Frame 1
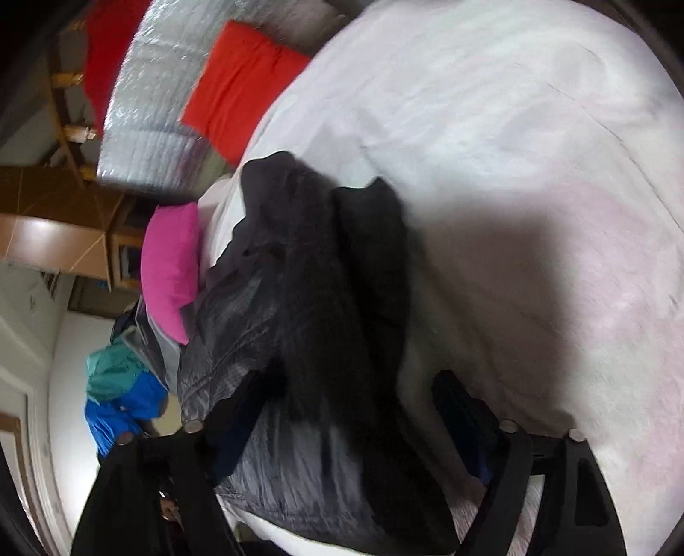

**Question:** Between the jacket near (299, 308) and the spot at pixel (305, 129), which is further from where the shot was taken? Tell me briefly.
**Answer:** Farther: the spot at pixel (305, 129)

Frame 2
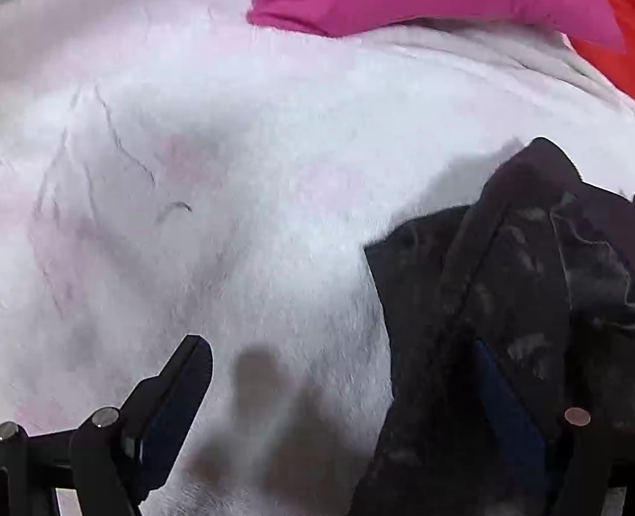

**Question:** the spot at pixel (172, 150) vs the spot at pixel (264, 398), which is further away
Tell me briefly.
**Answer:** It would be the spot at pixel (172, 150).

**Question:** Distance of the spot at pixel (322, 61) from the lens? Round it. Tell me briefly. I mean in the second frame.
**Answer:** The depth is 23 centimeters.

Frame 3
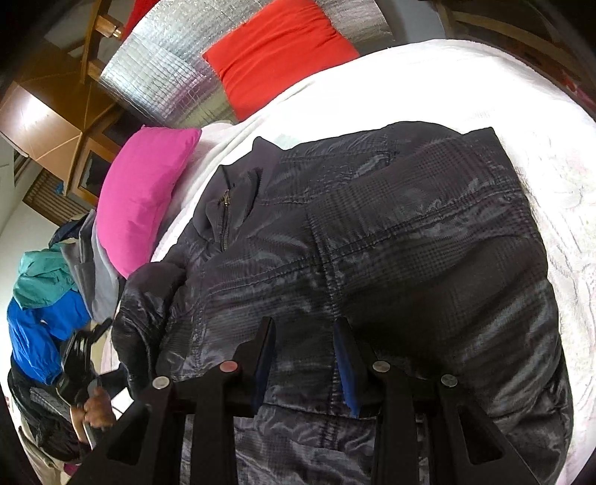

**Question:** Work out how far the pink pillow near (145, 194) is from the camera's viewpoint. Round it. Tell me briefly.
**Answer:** The camera is 38 centimeters from the pink pillow near (145, 194).

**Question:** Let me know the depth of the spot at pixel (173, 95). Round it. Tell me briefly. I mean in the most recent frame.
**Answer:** About 63 centimeters from the camera.

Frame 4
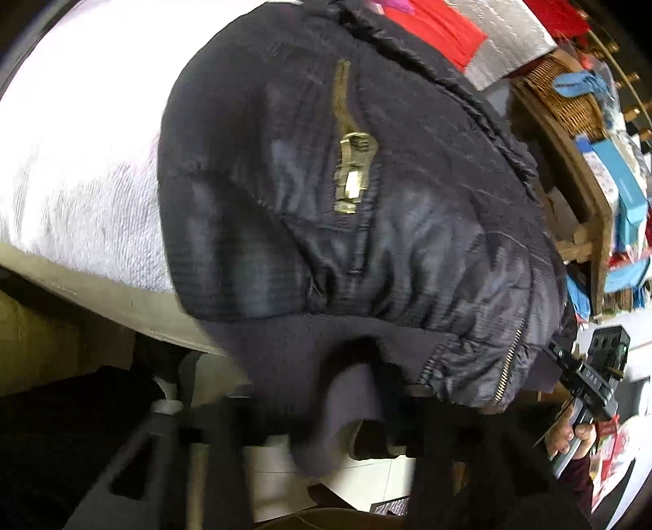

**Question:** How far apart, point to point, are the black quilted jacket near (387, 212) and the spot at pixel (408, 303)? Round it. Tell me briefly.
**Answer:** Roughly 4 centimeters.

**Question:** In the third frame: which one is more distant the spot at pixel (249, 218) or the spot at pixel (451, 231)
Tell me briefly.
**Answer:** The spot at pixel (249, 218), I'd say.

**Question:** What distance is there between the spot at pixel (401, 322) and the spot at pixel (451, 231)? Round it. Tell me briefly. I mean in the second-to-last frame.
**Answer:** About 6 centimeters apart.

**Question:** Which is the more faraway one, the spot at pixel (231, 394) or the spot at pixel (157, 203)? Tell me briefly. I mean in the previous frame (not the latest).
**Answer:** The spot at pixel (157, 203) is farther.

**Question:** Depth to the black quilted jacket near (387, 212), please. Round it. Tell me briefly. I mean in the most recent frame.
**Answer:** Roughly 10 centimeters from the viewpoint.

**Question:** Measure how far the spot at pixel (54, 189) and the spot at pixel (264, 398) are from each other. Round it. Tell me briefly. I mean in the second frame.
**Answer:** I'd say 14 centimeters.

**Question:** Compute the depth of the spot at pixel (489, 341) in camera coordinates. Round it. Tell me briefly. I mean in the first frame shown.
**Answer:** 9 centimeters from the camera.

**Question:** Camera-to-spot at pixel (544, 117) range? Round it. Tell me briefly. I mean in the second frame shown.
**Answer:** 28 centimeters.

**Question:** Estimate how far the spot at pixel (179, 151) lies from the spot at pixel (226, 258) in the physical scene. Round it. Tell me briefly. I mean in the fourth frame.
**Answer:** Best guess: 4 centimeters.

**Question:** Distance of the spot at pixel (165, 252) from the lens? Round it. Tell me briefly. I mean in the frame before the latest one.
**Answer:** I'd estimate 41 centimeters.

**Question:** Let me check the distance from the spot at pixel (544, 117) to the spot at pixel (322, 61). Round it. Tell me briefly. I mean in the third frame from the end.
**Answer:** They're about 21 centimeters apart.

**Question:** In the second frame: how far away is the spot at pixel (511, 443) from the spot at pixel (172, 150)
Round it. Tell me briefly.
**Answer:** My estimate is 18 centimeters.

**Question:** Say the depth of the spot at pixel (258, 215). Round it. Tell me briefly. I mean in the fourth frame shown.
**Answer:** About 8 centimeters from the camera.

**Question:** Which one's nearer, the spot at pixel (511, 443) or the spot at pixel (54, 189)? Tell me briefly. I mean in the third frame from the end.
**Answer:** Going with the spot at pixel (511, 443).

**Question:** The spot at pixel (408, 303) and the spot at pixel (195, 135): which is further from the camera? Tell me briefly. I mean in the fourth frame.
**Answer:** That would be the spot at pixel (408, 303).

